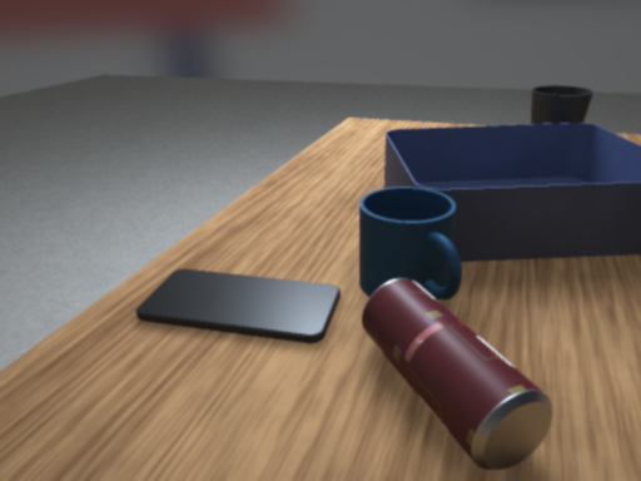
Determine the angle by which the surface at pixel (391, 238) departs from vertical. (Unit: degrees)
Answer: 0°
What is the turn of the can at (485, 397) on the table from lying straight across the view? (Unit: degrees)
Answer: 67°
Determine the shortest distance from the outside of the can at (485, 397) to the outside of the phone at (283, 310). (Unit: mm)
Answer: 33 millimetres
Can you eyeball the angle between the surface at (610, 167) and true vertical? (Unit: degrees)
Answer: 0°
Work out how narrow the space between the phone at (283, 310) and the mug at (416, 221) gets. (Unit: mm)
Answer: 21 millimetres
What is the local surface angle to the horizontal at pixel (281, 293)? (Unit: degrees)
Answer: 0°
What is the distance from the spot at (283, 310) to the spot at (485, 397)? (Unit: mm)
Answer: 190 millimetres
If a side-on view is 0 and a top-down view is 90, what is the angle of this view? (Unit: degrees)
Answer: 26°
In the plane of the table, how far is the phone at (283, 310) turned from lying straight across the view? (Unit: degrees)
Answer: 14°
